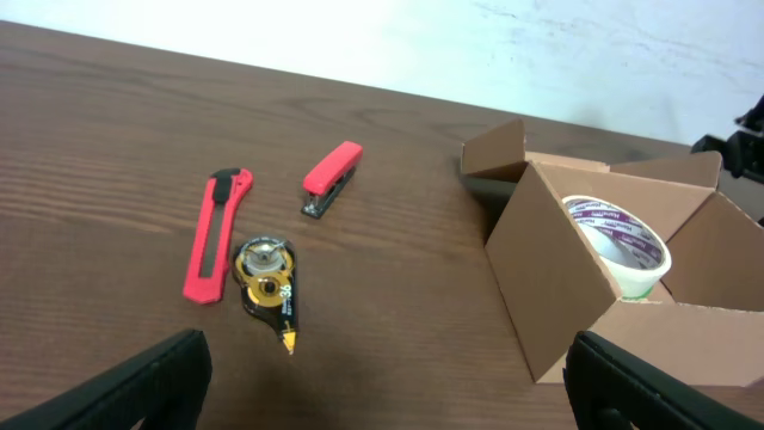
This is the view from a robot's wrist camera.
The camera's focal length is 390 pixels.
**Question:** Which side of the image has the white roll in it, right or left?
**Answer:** right

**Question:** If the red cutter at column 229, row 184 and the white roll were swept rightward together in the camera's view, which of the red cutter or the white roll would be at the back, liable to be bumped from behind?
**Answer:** the red cutter

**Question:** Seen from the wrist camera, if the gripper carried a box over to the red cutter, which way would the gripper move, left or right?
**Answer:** left

